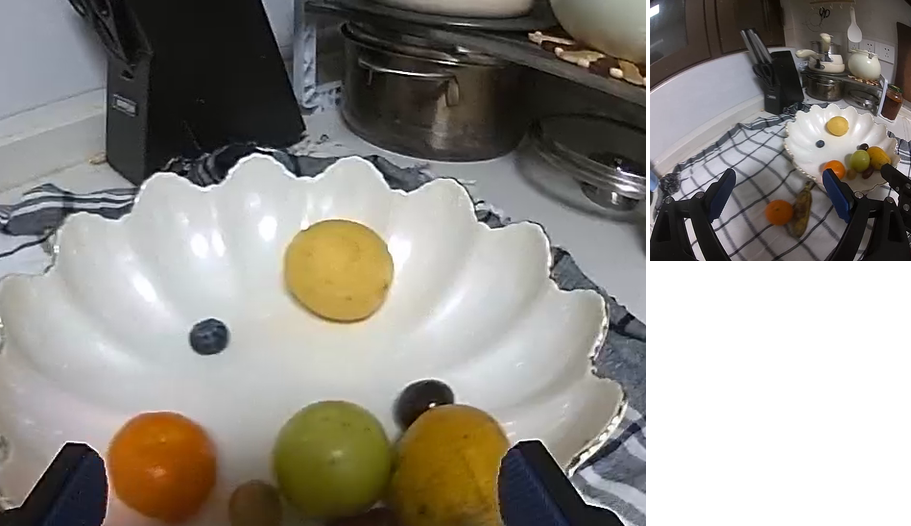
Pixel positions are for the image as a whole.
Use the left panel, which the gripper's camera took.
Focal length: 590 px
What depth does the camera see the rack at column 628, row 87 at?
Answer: The rack at column 628, row 87 sits 370 millimeters from the camera.
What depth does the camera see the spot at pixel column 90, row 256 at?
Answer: The spot at pixel column 90, row 256 sits 309 millimeters from the camera.
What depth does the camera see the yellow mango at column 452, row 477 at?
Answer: The yellow mango at column 452, row 477 sits 197 millimeters from the camera.
